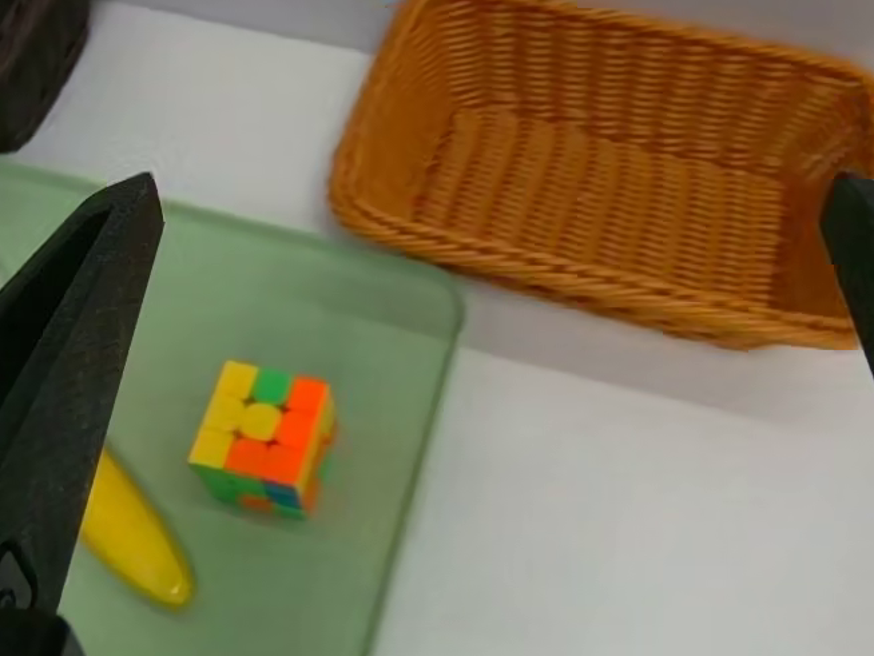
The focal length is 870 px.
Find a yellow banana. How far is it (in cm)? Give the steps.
Position in the image: (123, 535)
Endpoints: (102, 560), (157, 516)
Span in the image = √((157 − 102)² + (560 − 516)²) = 70 px
Physical span ≈ 3.3 cm
Depth = focal length × physical span ÷ span in the image = 870 × 3.3 ÷ 70 = 41.0 cm
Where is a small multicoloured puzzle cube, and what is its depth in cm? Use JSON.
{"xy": [266, 434], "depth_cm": 42.6}
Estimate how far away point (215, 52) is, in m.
0.65
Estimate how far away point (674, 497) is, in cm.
46.9
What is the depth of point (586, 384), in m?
0.50
